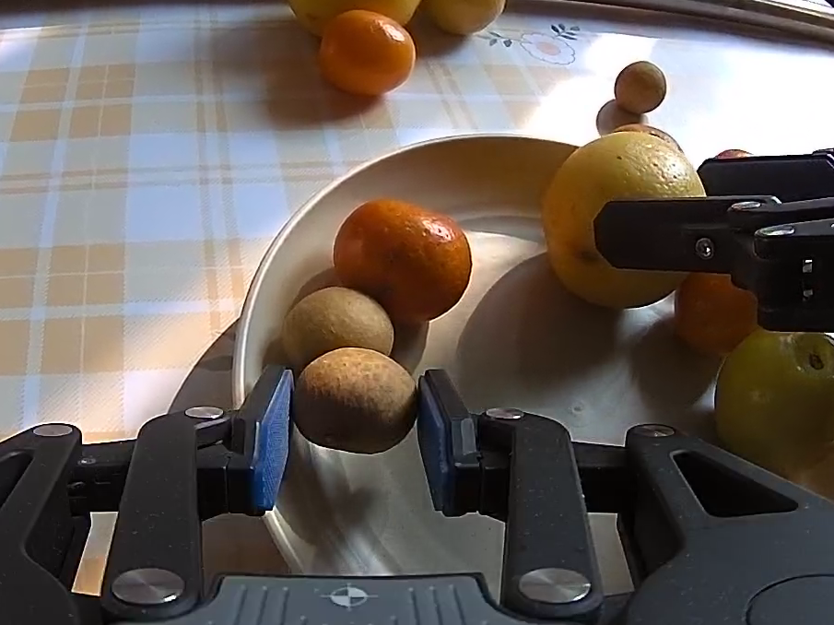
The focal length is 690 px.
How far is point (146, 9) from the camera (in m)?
0.32
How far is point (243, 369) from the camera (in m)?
0.16
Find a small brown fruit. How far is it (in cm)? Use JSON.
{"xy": [355, 396], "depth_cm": 14.0}
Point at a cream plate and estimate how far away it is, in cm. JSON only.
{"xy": [272, 279], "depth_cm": 18.5}
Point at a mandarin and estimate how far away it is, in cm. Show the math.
Position in the image: (403, 258)
Edge pixels: (348, 217), (460, 298)
Size in the image = √((460 - 348)² + (298 - 217)²) = 138 px
Real size ≈ 3.8 cm
Distance from the camera = focal length × real size / size in the image = 690 × 3.8 / 138 = 19.0 cm
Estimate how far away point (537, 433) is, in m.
0.10
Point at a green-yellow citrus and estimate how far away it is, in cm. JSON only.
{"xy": [785, 401], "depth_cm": 16.3}
